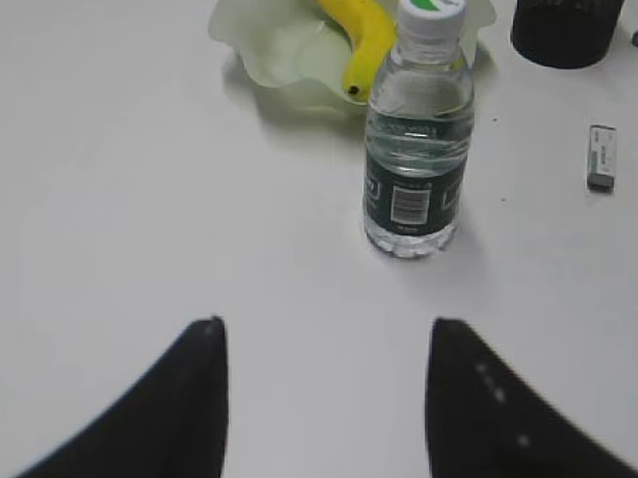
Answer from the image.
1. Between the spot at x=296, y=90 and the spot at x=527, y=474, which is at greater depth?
The spot at x=296, y=90
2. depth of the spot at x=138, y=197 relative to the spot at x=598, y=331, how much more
About 75 millimeters
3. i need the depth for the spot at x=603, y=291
About 419 millimeters
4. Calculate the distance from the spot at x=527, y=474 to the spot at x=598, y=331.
About 354 millimeters
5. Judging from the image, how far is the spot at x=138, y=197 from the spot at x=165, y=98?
About 104 millimeters
